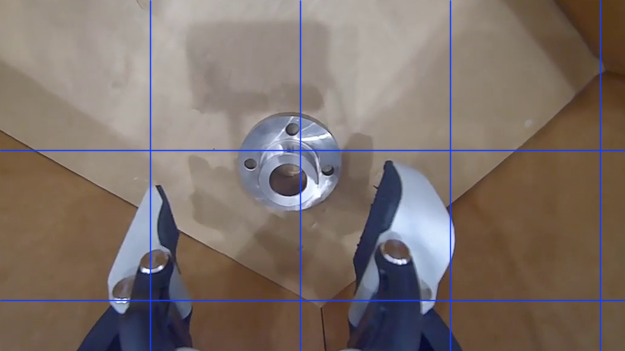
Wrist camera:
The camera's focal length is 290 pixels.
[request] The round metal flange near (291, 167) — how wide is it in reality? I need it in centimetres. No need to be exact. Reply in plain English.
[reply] 6 cm or so.
